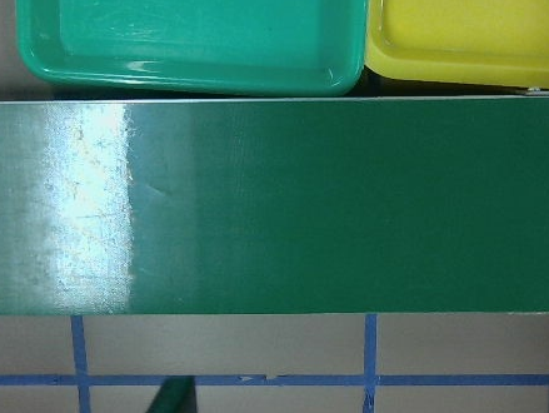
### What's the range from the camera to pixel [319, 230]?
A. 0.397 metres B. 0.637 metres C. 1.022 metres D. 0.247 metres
A. 0.397 metres

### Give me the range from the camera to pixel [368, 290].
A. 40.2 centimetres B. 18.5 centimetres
A. 40.2 centimetres

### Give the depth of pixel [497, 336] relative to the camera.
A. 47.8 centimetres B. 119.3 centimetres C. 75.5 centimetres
A. 47.8 centimetres

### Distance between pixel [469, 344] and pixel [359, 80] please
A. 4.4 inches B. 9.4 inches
B. 9.4 inches

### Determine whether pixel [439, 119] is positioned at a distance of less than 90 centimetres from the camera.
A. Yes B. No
A. Yes

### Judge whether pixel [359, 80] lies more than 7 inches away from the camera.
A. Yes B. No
A. Yes

